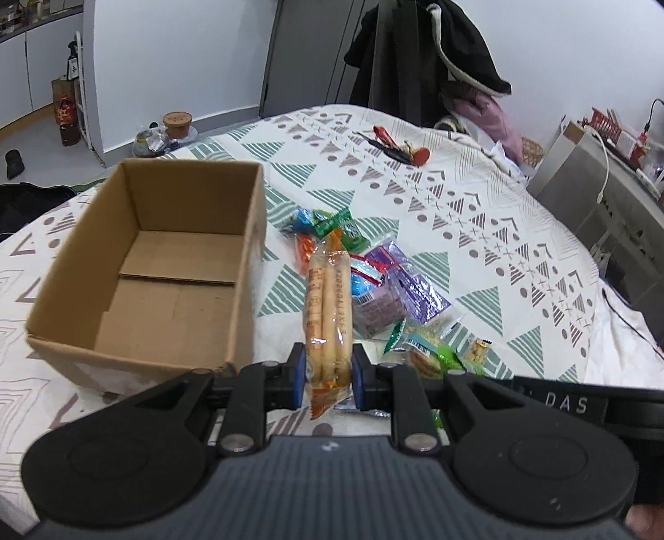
The depth of the spot at 504,394 is 77 mm.
From where the picture was taken, the spot at 211,217 is about 312 mm away.
From the look of it, the spot at 543,184 is 625 mm from the camera.
The depth of the spot at 147,51 is 887 mm.
Along the camera's viewing axis, the spot at 589,320 is 380 mm out.
Comparing the spot at 464,90 and the spot at 383,322, the smaller distance from the camera belongs to the spot at 383,322.
The Euclidean distance from the spot at 211,217 to the spot at 543,184 measures 736 mm.
